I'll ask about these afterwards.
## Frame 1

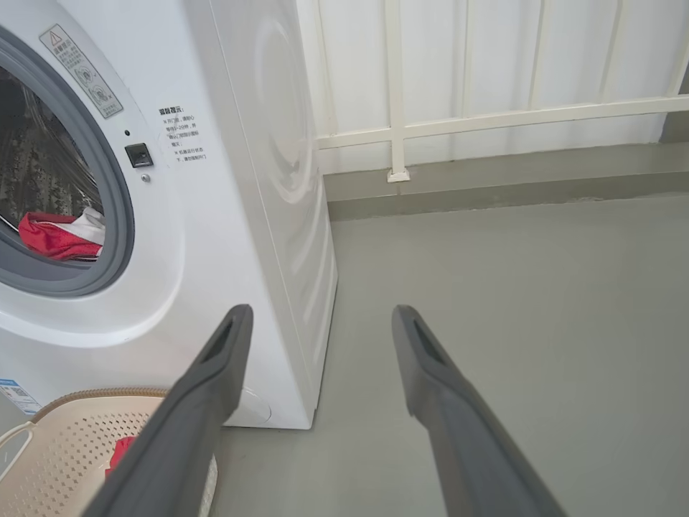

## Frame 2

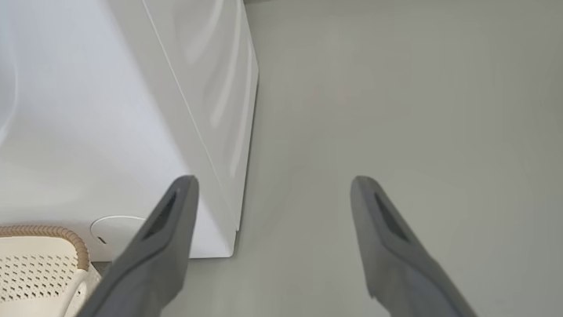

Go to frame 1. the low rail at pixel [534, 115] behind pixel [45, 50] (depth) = 71.9 cm
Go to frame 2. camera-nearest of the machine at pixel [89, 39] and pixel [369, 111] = the machine at pixel [89, 39]
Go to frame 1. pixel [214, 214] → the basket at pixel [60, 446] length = 47.4 cm
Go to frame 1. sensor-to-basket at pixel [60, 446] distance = 47.9 cm
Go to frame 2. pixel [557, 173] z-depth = 49.5 cm
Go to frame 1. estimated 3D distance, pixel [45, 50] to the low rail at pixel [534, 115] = 106.8 cm
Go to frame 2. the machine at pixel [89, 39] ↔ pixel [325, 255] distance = 35.2 cm
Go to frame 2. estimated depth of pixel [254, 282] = 47.0 cm
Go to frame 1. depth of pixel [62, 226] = 46.3 cm
